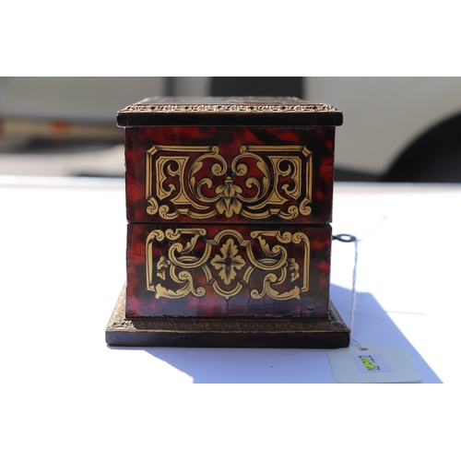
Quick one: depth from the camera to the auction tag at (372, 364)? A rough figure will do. 47 cm
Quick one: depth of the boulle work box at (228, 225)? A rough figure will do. 47 cm
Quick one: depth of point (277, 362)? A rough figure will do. 47 cm
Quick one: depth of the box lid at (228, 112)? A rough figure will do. 46 cm
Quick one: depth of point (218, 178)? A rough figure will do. 47 cm
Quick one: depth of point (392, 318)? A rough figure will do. 54 cm
